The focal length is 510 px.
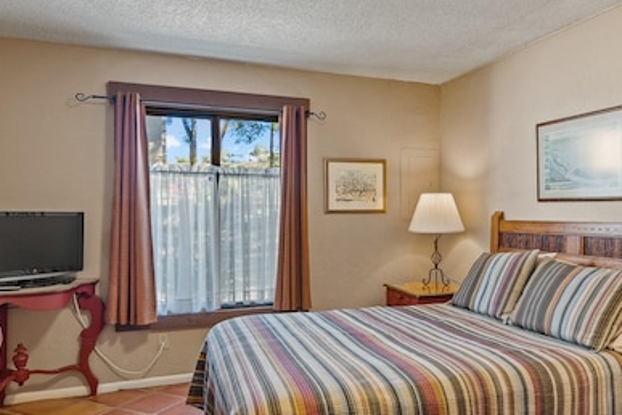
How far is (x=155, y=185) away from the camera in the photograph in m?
3.96

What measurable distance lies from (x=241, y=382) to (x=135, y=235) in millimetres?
2099

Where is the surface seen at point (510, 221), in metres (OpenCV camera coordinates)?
(1.47, 0.10, 3.59)

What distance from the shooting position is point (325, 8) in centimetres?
296

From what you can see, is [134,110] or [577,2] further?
[134,110]

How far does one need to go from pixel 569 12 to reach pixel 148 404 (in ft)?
12.0

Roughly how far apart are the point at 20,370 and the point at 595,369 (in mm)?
3427

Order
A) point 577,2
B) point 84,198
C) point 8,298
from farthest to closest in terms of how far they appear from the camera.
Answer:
point 84,198, point 8,298, point 577,2

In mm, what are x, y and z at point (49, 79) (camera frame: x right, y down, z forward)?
(-1788, -879, 3742)

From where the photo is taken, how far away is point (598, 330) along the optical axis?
2181 mm

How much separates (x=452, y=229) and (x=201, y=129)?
6.98ft

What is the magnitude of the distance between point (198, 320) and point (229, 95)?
1758 millimetres

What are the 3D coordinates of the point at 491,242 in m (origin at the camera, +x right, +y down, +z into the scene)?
(1.38, 0.27, 3.76)

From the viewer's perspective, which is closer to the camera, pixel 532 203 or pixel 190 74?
pixel 532 203

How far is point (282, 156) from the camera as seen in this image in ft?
13.4

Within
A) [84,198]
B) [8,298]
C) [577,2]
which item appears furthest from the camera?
[84,198]

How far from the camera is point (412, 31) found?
10.8ft

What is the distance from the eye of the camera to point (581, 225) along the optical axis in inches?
115

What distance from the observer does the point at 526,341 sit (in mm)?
2314

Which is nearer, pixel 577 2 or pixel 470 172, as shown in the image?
pixel 577 2

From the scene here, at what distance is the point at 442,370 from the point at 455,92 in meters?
3.02

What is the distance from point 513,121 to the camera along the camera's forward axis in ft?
11.7

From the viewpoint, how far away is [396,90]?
4505 mm
